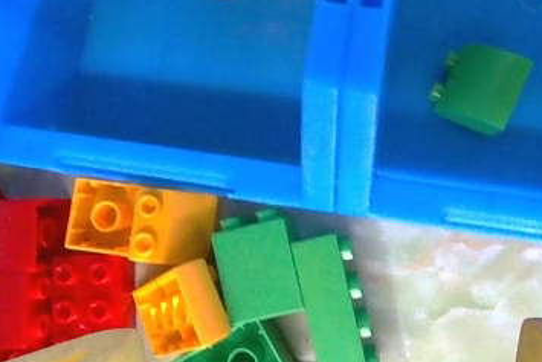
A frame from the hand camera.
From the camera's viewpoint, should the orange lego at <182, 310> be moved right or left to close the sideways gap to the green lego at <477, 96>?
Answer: right
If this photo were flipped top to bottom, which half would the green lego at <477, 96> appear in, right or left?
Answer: right
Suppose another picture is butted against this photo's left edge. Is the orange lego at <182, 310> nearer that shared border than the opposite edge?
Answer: yes
